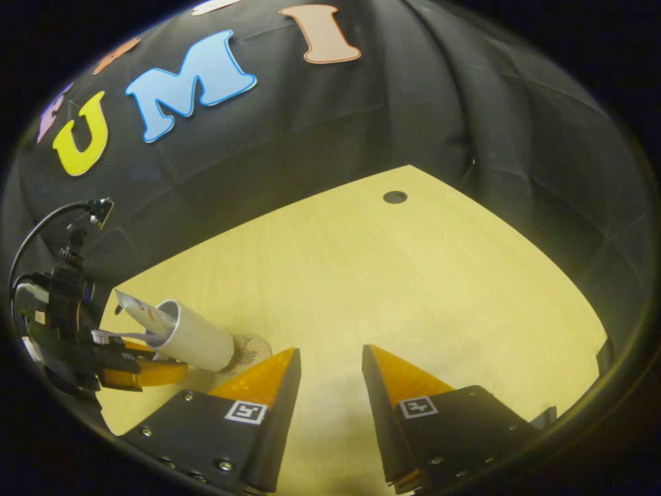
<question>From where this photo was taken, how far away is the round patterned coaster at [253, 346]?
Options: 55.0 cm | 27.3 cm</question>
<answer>27.3 cm</answer>
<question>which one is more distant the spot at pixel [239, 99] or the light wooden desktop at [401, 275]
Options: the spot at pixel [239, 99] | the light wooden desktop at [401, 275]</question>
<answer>the spot at pixel [239, 99]</answer>
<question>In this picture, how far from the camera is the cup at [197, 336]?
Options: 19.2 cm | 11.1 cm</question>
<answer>19.2 cm</answer>
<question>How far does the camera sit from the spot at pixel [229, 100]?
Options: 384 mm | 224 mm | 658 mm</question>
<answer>384 mm</answer>
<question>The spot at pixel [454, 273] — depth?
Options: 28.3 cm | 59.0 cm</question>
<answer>28.3 cm</answer>
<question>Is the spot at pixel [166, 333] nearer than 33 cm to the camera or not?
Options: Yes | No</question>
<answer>Yes</answer>
